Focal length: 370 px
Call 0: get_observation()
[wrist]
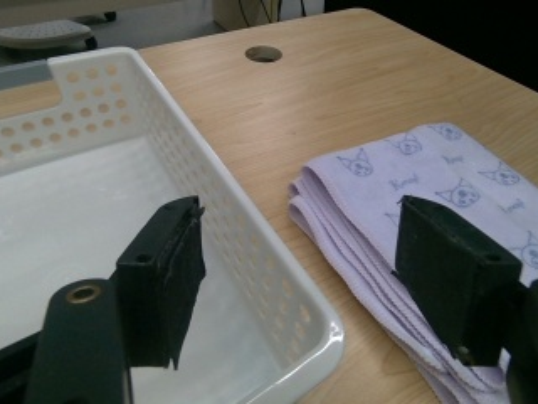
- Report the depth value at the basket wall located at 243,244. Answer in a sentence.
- The distance from the camera to the basket wall located at 243,244 is 7.9 inches.
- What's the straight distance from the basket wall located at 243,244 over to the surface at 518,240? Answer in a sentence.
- The distance separating the basket wall located at 243,244 and the surface at 518,240 is roughly 7.4 inches.
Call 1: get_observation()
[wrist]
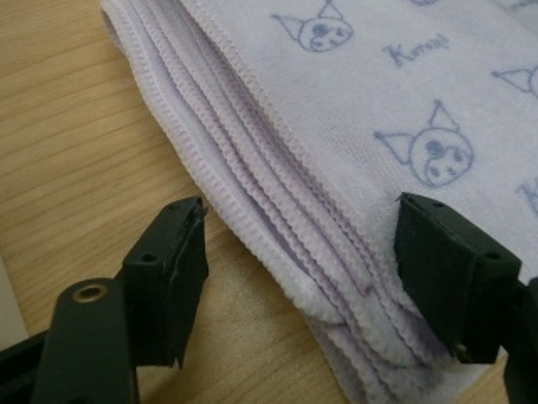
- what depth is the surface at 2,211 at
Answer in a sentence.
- Measured from the camera, the surface at 2,211 is 4.6 inches away.
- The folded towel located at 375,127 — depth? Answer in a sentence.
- From the viewpoint of this photo, the folded towel located at 375,127 is 4.3 inches away.
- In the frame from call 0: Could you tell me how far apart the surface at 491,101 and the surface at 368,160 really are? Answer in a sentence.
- The 3D distance between the surface at 491,101 and the surface at 368,160 comes to 9.3 inches.
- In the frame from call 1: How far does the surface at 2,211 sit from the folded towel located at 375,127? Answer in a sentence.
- The distance separating the folded towel located at 375,127 and the surface at 2,211 is roughly 4.8 inches.
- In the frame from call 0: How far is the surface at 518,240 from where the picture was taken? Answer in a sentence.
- In camera coordinates, the surface at 518,240 has a depth of 9.7 inches.
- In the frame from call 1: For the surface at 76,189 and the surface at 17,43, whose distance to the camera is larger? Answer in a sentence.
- Between the surface at 17,43 and the surface at 76,189, the one that lies farther from the camera is the surface at 17,43.
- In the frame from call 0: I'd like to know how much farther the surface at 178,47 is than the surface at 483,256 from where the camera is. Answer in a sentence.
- Relative to the camera, the surface at 178,47 is deeper than the surface at 483,256 by 16.3 inches.
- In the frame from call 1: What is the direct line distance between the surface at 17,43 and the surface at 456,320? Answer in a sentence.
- Between the surface at 17,43 and the surface at 456,320, the distance is 7.4 inches.
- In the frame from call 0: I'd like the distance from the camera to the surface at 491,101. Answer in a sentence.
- The distance between the lens and the surface at 491,101 is 16.8 inches.
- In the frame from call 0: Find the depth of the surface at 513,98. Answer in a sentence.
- From where the picture was taken, the surface at 513,98 is about 17.0 inches away.
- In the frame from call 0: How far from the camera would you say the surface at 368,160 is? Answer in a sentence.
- Relative to the camera, the surface at 368,160 sits at a depth of 11.6 inches.
